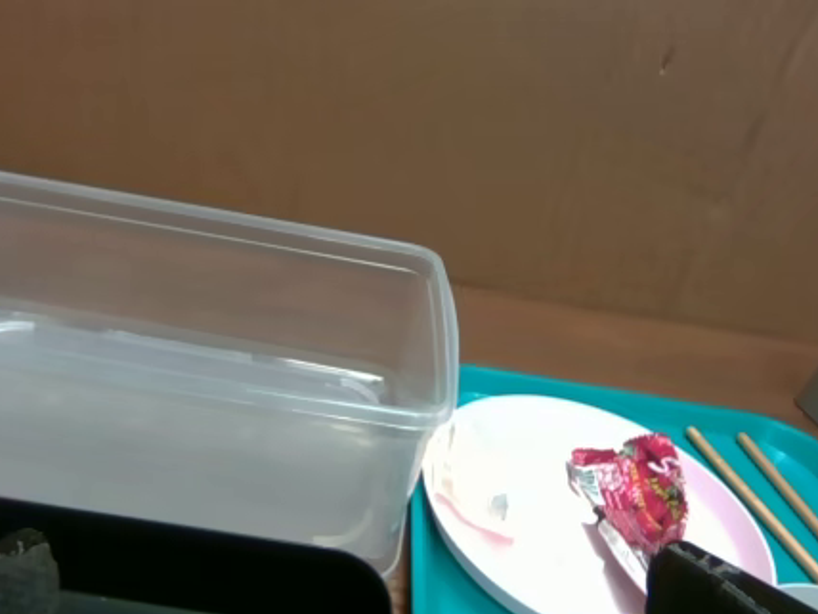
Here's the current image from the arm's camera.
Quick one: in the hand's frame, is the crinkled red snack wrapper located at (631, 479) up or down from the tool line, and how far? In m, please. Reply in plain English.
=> The TCP, moving up or down in the tool frame to center on the crinkled red snack wrapper located at (631, 479), needs to go 0.143 m down.
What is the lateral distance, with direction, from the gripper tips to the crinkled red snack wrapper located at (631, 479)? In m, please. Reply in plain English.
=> Measured sideways from the fingers, the position of the crinkled red snack wrapper located at (631, 479) is 0.152 m right.
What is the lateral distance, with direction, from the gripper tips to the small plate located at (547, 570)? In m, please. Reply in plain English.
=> Measured sideways from the fingers, the position of the small plate located at (547, 570) is 0.096 m right.
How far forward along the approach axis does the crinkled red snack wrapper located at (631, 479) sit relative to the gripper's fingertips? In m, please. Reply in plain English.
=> Along the gripper's pointing direction, the crinkled red snack wrapper located at (631, 479) lies ahead of the fingertips by 0.204 m.
